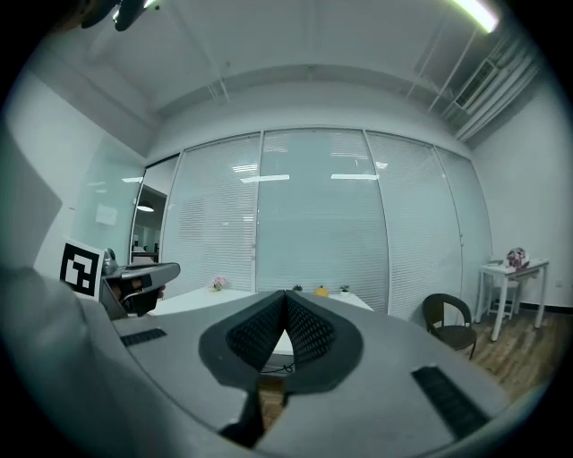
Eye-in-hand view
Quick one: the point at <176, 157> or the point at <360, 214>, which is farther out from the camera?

point at <176, 157>

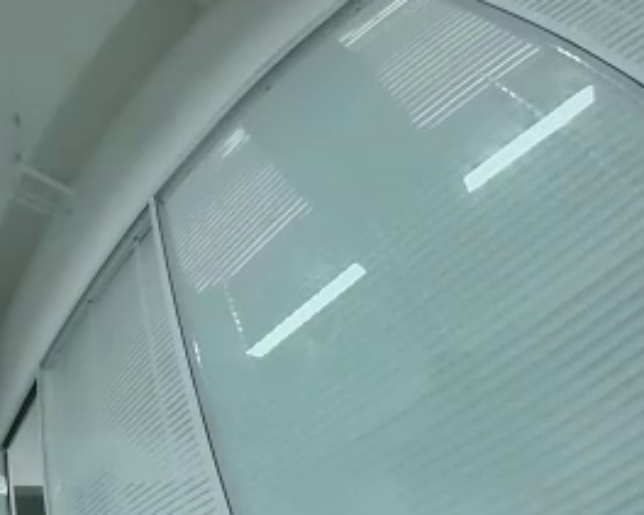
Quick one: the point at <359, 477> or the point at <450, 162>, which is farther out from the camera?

point at <450, 162>

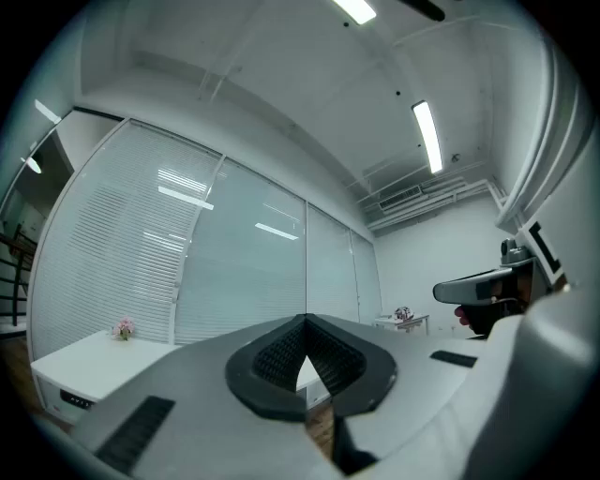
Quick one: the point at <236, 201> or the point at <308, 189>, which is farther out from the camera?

point at <308, 189>

